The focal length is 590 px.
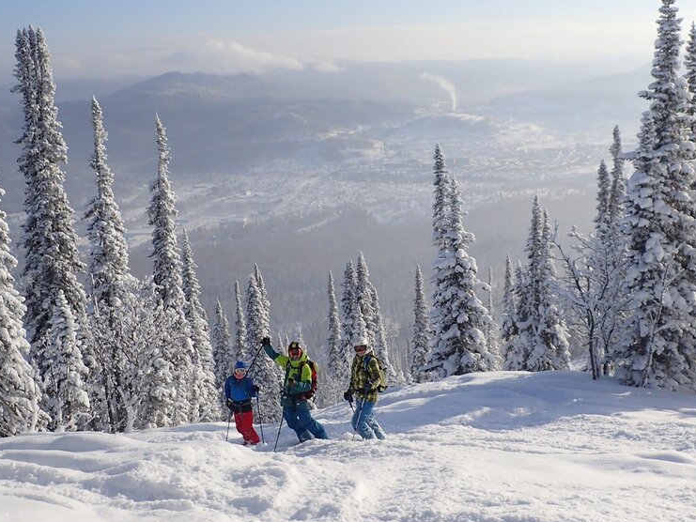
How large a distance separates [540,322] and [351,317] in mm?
22744

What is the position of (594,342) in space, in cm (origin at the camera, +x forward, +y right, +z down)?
(2386, 986, 325)

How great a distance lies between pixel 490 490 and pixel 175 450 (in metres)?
4.47

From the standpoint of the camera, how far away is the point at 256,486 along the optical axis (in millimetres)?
7685

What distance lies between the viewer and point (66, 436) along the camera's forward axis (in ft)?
35.0

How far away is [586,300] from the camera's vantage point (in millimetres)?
24231

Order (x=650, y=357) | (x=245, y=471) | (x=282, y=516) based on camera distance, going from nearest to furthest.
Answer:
(x=282, y=516), (x=245, y=471), (x=650, y=357)

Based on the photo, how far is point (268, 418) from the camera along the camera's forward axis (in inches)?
2143

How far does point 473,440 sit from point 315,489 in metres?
5.15

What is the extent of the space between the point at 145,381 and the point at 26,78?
16.6 meters

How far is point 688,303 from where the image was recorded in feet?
73.2

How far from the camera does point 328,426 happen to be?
14.5 m

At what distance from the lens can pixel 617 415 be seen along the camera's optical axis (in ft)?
51.9

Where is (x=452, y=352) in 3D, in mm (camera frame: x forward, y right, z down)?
(33506, 5872, 5157)

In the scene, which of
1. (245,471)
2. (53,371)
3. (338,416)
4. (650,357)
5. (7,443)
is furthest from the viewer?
(53,371)

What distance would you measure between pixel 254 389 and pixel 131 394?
19972 mm

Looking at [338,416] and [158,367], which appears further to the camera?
[158,367]

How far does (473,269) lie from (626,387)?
468 inches

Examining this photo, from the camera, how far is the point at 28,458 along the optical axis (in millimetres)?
8948

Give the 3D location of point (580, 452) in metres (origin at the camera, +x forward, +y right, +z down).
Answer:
(11.03, 4.27, 3.52)

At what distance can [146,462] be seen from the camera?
8035 millimetres

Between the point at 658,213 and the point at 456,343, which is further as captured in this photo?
the point at 456,343

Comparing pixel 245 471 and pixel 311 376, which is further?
pixel 311 376
